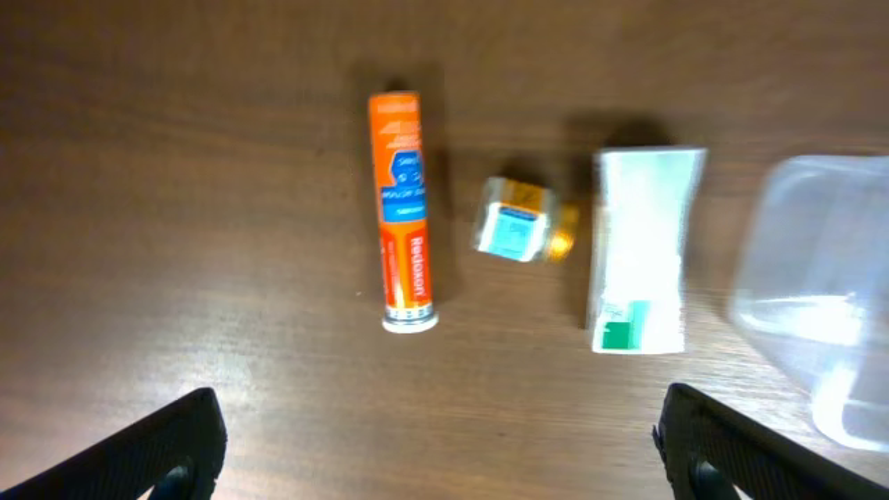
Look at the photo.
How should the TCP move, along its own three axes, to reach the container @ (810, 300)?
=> 9.1 inches to the right, then 3.2 inches down, then 6.8 inches forward
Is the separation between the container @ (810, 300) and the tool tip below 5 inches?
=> No
